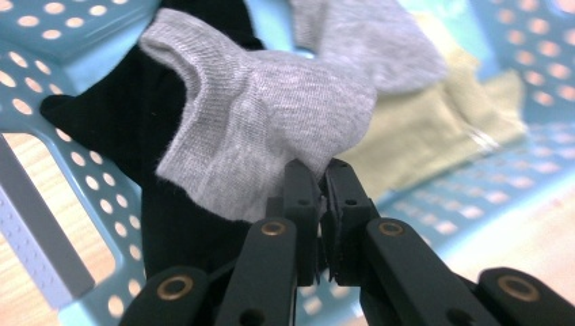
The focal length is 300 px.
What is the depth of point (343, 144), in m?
0.118
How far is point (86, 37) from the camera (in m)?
0.184
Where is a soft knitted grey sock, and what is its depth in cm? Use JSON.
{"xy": [366, 37], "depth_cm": 18.9}
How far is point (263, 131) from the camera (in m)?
0.113
